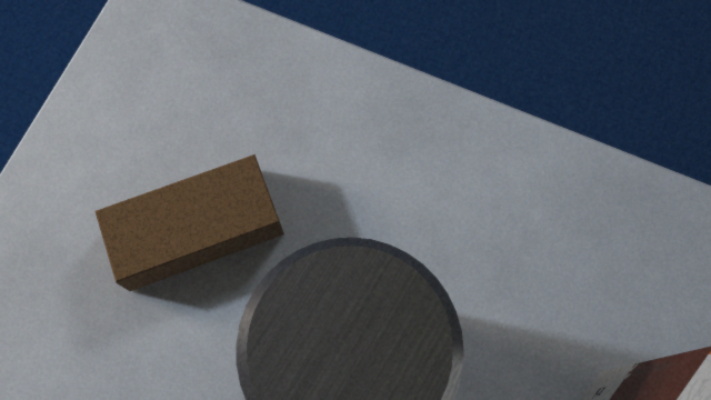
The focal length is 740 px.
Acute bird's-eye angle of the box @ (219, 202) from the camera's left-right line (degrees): 21
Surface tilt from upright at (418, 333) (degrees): 90
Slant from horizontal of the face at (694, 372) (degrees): 90
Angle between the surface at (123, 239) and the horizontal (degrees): 0
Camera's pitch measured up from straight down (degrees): 17
